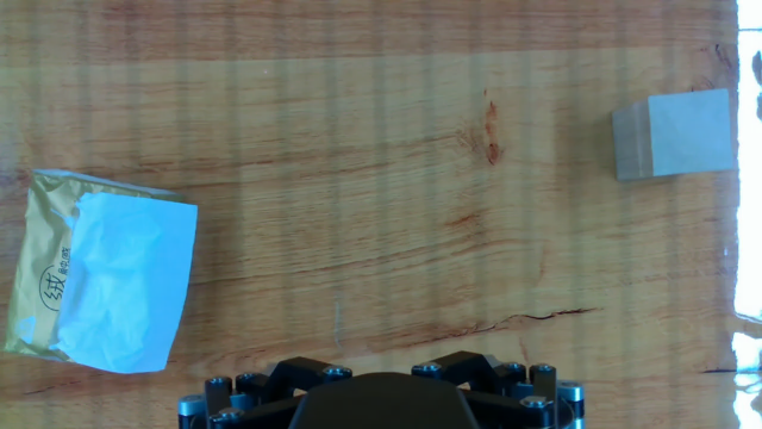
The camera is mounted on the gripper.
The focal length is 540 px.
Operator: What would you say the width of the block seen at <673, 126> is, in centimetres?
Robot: 5.7 cm.
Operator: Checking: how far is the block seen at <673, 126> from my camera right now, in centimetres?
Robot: 39.0 cm.
